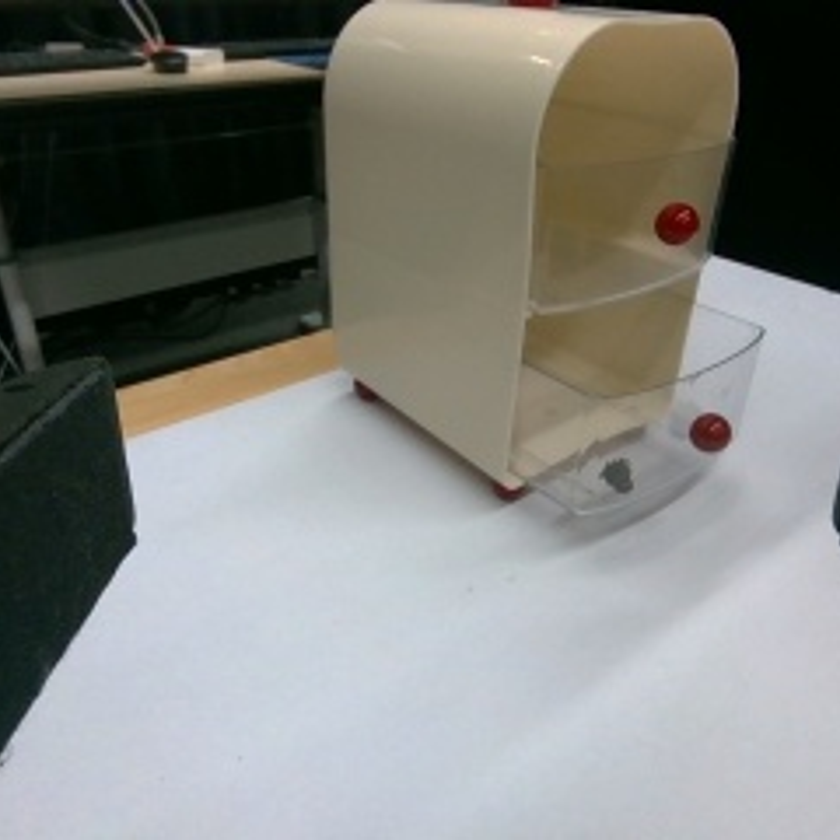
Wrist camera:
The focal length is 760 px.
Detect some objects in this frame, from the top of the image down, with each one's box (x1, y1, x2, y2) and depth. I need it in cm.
1. cream plastic drawer cabinet: [326, 0, 763, 511]; 29.3 cm
2. black keyboard: [217, 38, 336, 60]; 165.8 cm

